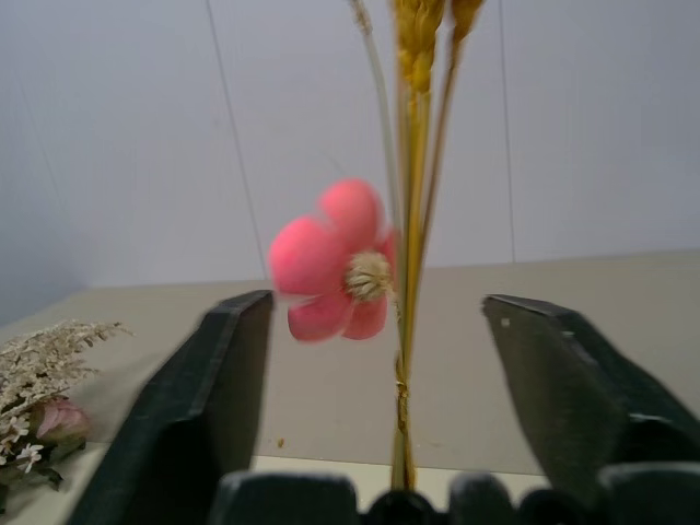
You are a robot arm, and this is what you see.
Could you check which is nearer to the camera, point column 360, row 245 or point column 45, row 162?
Point column 360, row 245.
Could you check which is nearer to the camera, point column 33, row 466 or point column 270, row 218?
Point column 33, row 466.
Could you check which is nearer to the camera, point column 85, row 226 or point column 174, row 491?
Point column 174, row 491.
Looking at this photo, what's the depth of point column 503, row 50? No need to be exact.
56 centimeters.
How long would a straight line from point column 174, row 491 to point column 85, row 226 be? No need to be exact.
92 centimeters.
